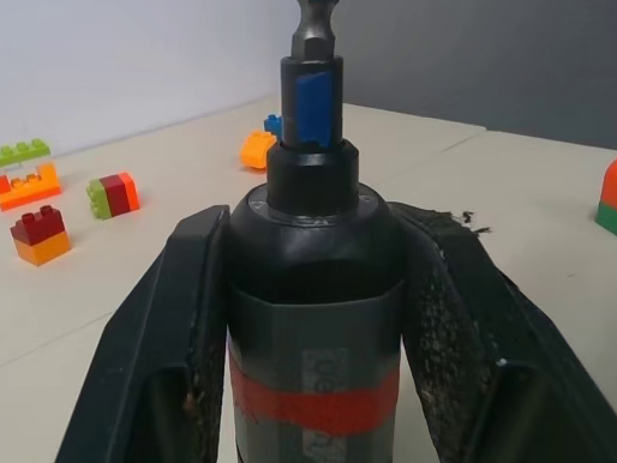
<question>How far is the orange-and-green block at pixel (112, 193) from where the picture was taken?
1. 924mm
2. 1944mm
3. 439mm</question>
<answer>3</answer>
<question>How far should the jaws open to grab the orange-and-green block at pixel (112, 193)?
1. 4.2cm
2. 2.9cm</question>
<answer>1</answer>
